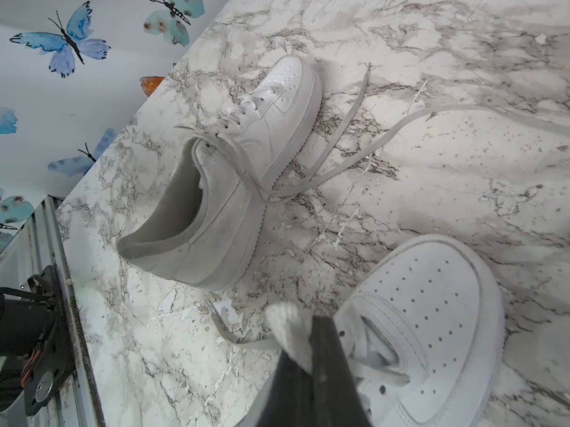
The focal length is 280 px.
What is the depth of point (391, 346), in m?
0.161
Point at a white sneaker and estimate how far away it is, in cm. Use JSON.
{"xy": [192, 245], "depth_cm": 24.6}
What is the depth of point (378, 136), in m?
0.306
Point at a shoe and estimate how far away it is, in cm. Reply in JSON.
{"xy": [418, 320], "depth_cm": 16.6}
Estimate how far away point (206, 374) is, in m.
0.277
